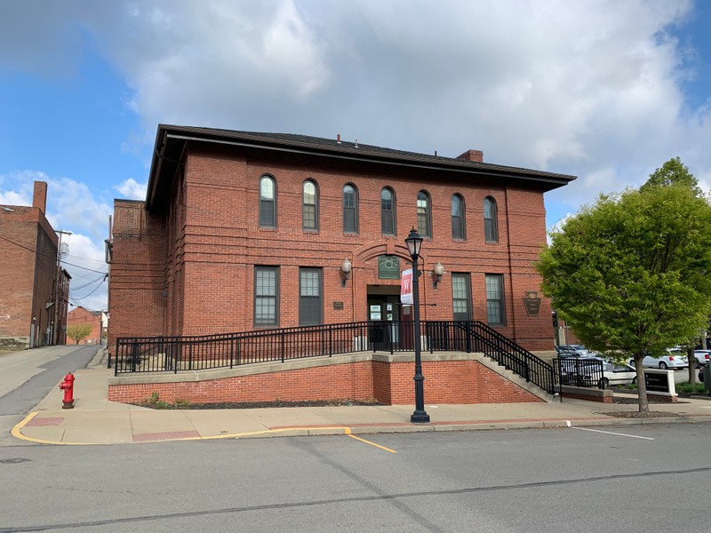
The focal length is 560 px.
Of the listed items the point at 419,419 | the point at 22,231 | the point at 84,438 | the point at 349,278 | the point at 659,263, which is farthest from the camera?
the point at 22,231

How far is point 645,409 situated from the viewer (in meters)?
14.8

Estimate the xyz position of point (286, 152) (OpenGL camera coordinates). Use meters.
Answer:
(-2.19, 3.64, -17.91)

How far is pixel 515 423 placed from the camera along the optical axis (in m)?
12.4

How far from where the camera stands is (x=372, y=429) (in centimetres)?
1133

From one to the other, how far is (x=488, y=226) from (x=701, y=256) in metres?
8.07

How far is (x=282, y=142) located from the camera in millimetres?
17297

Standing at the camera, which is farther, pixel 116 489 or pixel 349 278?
pixel 349 278

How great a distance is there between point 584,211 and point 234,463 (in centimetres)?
1183

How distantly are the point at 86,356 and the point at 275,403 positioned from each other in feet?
95.6

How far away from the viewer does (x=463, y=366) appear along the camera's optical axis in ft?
51.3

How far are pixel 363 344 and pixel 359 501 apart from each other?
11.0 meters

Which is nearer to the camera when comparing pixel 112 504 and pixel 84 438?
pixel 112 504

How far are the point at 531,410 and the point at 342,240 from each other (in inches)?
311

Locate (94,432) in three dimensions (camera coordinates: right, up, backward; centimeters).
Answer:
(-477, -303, -1029)

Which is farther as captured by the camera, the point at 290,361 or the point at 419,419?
the point at 290,361

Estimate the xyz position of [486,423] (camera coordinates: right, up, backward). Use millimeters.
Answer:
(2846, -3405, -12211)

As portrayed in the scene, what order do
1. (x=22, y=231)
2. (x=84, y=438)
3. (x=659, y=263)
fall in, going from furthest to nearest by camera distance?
(x=22, y=231), (x=659, y=263), (x=84, y=438)

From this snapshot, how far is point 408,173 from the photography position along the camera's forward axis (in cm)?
1986

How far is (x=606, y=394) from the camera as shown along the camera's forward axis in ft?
55.0

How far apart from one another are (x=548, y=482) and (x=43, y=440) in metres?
8.11

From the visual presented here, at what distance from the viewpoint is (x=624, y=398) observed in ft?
59.5

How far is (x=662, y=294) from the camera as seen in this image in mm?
13828
